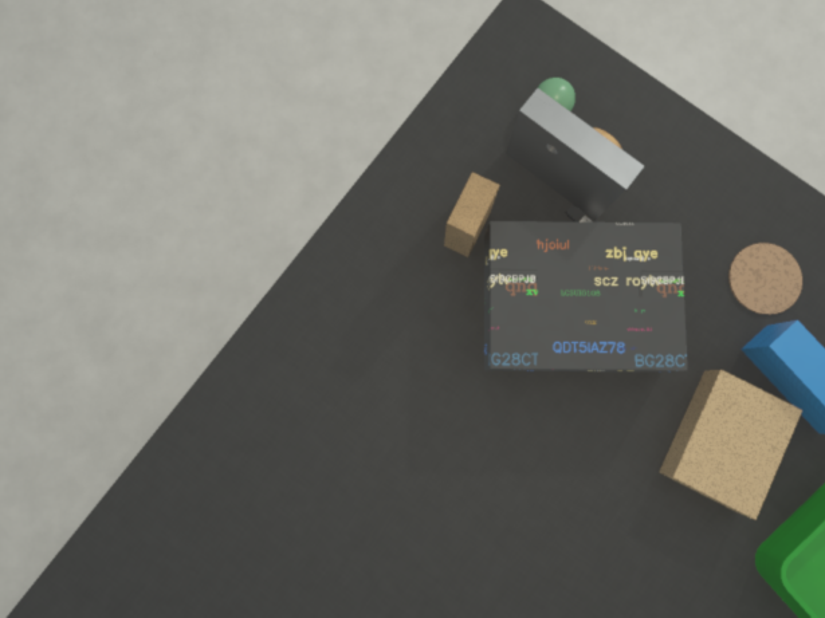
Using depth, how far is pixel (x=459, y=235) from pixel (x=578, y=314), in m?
0.154 metres
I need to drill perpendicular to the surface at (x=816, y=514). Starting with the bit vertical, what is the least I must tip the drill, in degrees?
90 degrees
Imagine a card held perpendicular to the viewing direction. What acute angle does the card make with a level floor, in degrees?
7 degrees
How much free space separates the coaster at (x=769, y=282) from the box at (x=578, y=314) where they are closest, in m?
0.085 metres
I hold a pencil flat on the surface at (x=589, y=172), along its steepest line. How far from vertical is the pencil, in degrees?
1 degree
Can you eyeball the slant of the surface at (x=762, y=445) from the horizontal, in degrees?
0 degrees
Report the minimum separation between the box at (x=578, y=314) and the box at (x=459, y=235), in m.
0.007 metres
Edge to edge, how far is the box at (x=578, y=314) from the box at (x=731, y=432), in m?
0.044 metres
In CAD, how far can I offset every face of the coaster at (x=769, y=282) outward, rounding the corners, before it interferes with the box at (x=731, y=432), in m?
0.091 metres
